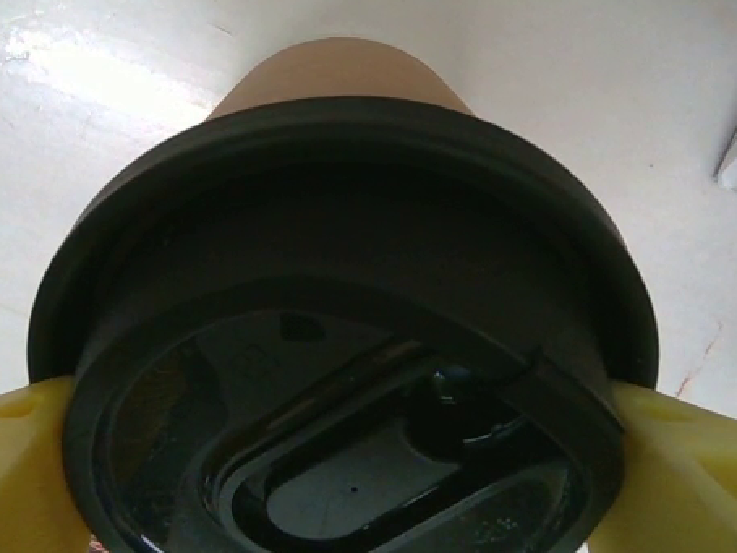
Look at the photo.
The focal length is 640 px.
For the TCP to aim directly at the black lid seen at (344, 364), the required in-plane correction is 0.000 m right and 0.023 m up.
